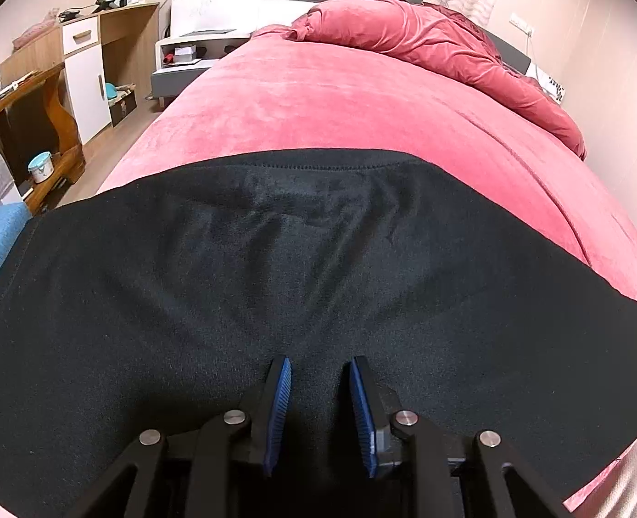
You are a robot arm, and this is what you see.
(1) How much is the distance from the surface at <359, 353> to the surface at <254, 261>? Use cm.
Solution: about 7.4 centimetres
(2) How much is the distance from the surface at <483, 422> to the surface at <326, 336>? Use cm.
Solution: about 10.2 centimetres
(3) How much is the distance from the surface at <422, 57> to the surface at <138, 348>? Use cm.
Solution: about 124.4 centimetres
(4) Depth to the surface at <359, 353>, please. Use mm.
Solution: about 131 millimetres
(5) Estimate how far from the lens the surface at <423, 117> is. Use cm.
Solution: about 38.1 centimetres
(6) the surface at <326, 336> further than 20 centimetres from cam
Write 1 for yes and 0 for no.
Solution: 0
